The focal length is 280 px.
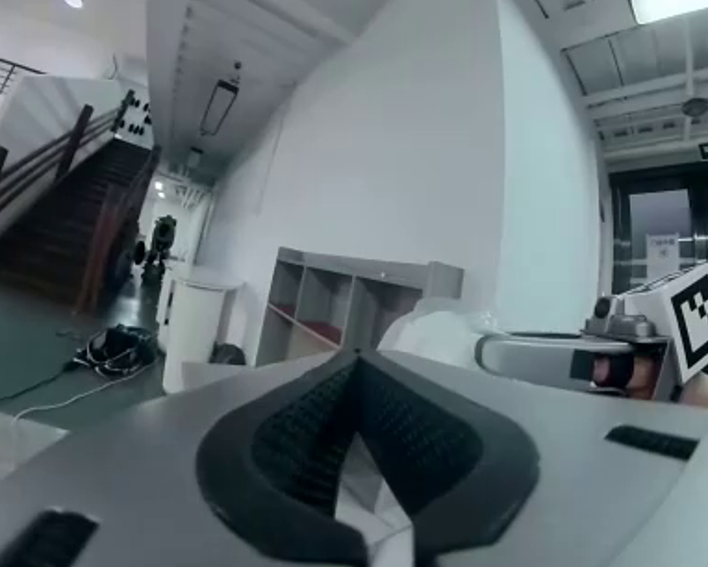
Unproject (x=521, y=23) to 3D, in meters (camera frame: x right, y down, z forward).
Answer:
(0.699, -0.992, 0.704)

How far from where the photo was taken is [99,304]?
2578mm

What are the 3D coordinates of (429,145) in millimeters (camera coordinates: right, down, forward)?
(245, -431, 799)

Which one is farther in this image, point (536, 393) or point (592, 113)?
point (592, 113)

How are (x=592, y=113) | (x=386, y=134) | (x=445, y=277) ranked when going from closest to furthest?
(x=445, y=277) → (x=386, y=134) → (x=592, y=113)

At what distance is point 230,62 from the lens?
6.198 ft

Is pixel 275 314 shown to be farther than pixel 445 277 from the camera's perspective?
Yes

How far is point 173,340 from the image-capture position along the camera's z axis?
1612mm

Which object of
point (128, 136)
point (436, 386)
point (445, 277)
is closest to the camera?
point (436, 386)

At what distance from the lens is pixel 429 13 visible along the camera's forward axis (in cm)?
83.2

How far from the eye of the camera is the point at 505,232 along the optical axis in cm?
60.6

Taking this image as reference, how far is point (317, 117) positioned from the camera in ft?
5.184

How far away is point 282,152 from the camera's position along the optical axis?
2.004m

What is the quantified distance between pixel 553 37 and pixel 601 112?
877 mm

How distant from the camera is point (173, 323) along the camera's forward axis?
1625mm

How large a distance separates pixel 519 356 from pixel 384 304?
69.7 centimetres

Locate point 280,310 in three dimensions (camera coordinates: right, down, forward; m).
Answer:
(-0.306, 0.119, 1.185)

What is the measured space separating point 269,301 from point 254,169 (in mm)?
1987

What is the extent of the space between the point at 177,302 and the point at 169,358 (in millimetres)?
353

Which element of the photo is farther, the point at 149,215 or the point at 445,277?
the point at 149,215

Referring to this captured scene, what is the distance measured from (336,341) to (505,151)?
70.8 centimetres

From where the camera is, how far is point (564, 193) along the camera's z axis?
0.926m

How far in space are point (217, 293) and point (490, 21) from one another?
1.969m
